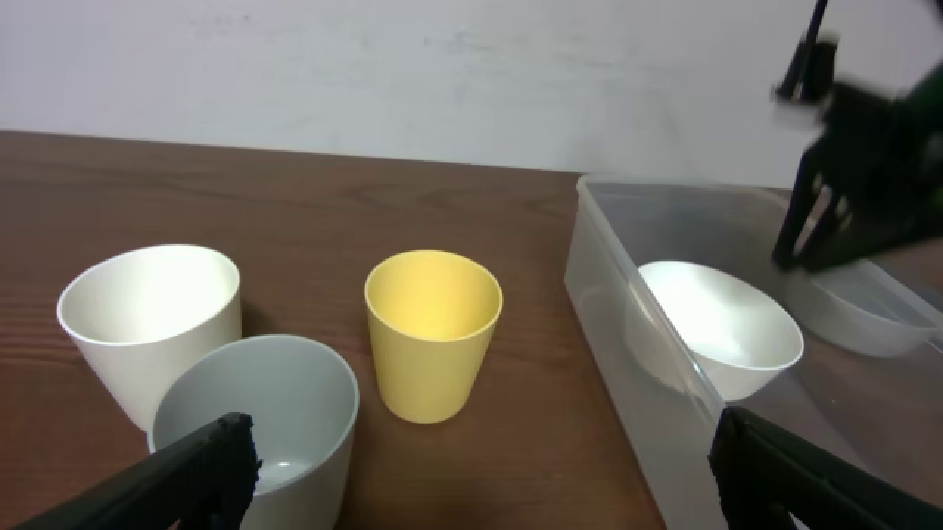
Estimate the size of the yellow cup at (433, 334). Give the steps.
Real size: about 10.2 cm
Edge pixels: (433, 251), (433, 421)
Size in the image = 421 - 251 = 170 px
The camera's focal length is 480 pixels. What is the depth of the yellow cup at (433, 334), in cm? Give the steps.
Distance from the camera = focal length * real size / size in the image = 480 * 10.2 / 170 = 28.8 cm
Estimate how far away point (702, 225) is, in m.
0.41
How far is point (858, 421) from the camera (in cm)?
33.7
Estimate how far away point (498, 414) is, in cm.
30.5
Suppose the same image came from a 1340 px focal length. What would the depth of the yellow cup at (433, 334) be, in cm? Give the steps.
Distance from the camera = focal length * real size / size in the image = 1340 * 10.2 / 170 = 80.4 cm
